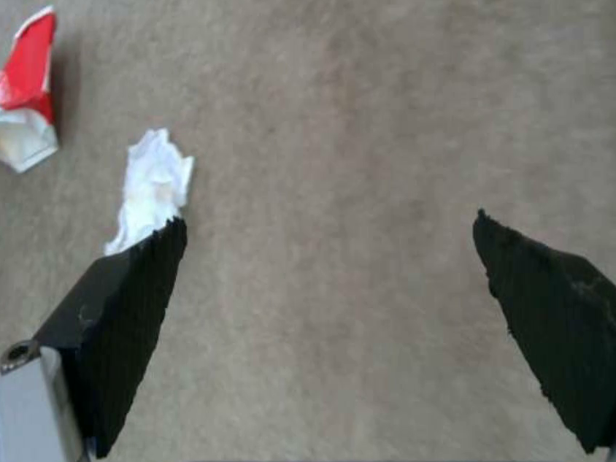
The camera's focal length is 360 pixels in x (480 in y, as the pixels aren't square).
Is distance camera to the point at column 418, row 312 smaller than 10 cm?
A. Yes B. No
B.
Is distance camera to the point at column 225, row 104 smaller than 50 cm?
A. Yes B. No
A.
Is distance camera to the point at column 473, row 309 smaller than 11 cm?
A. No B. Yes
A.
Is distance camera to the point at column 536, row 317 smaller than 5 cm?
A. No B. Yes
A.
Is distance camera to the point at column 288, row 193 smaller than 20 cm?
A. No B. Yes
A.
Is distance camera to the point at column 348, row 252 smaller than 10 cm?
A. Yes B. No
B.
